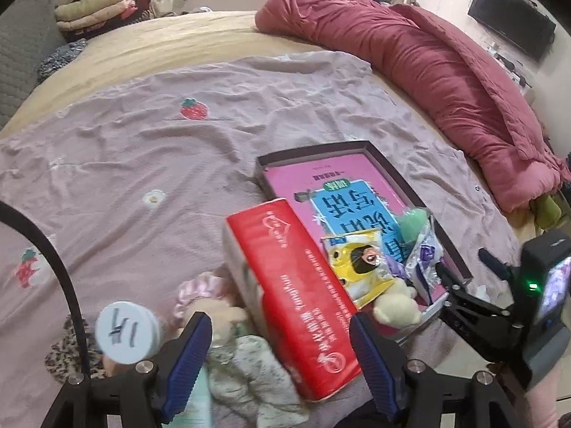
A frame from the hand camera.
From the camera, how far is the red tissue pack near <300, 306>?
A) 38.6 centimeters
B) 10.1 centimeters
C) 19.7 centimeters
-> C
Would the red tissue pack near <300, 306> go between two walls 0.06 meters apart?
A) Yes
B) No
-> B
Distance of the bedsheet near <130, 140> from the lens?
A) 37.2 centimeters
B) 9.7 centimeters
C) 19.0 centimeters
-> A
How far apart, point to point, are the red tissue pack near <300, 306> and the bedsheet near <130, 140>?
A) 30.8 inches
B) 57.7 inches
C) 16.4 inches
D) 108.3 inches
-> C
